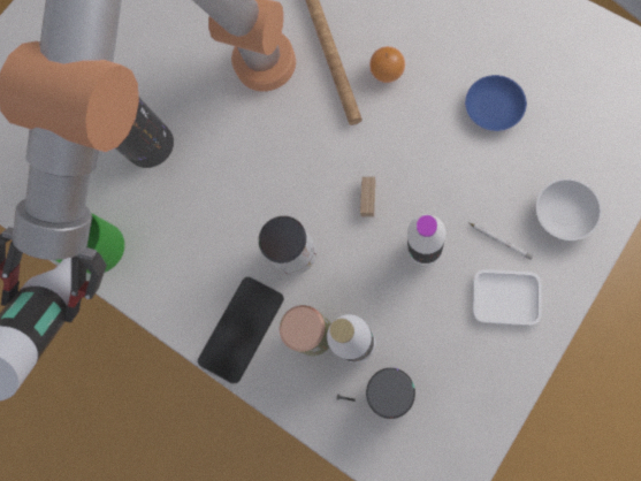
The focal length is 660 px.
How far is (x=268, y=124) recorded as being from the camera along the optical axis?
116.5 cm

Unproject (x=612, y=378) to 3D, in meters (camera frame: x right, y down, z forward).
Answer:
(0.799, 0.377, 1.767)

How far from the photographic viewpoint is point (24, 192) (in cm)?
119.7

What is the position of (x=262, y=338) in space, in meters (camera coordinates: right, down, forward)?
(-0.091, 0.157, 1.079)

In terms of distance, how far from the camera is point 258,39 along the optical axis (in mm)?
1019

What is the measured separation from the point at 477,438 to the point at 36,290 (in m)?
0.650

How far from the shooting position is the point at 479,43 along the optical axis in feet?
3.759

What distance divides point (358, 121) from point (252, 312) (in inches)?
14.54

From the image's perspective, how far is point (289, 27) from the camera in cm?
120.4

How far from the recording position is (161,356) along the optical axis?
1.955 metres

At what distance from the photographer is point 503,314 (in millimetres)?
1033

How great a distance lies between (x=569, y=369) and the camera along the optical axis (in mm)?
1788

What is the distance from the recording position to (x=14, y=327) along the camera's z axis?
692 millimetres

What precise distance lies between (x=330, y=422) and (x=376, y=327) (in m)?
0.162

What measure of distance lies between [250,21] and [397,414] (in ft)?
2.019

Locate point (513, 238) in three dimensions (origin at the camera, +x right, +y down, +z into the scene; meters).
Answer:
(0.317, -0.002, 1.060)
